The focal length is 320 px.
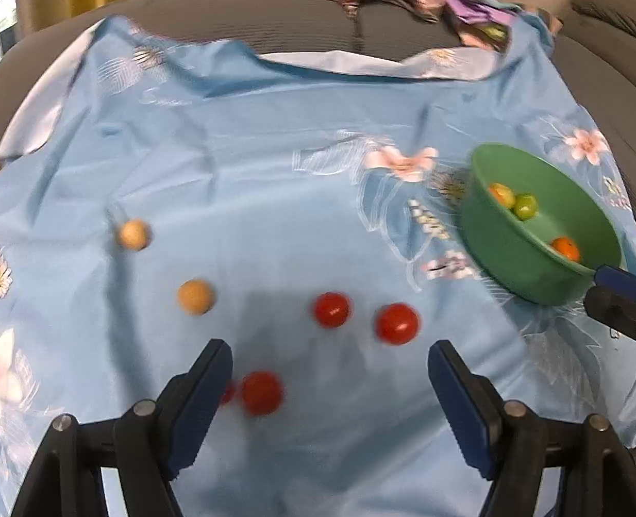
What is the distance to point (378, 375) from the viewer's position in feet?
0.687

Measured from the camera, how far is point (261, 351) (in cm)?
21.5

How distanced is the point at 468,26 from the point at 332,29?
35.3 cm

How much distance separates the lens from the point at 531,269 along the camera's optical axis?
0.734ft

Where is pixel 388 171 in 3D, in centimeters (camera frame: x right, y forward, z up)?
(7.3, 31.5, 9.0)

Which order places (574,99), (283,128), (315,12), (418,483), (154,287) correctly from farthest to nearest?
(574,99) > (315,12) > (283,128) > (154,287) > (418,483)

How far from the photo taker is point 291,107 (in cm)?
45.3

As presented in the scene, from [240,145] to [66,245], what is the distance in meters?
0.228

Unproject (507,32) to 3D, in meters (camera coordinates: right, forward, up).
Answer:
(0.431, 0.493, 0.532)

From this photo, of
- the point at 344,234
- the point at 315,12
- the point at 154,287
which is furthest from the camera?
the point at 315,12

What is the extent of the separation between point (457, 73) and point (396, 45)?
144 millimetres

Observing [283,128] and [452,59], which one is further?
[452,59]

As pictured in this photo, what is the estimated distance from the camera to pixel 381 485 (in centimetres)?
15.2

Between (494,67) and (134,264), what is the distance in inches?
29.68

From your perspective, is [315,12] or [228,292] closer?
[228,292]

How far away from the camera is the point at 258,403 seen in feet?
0.576

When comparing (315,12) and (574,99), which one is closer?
(315,12)

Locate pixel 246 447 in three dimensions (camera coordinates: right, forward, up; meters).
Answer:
(-0.047, 0.169, -0.118)

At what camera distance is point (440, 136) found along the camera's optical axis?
0.442 metres

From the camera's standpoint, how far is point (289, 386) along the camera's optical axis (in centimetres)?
20.0

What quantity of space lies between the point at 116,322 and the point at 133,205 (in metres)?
0.123

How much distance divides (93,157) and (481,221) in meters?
0.468

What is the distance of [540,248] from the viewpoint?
0.202 meters
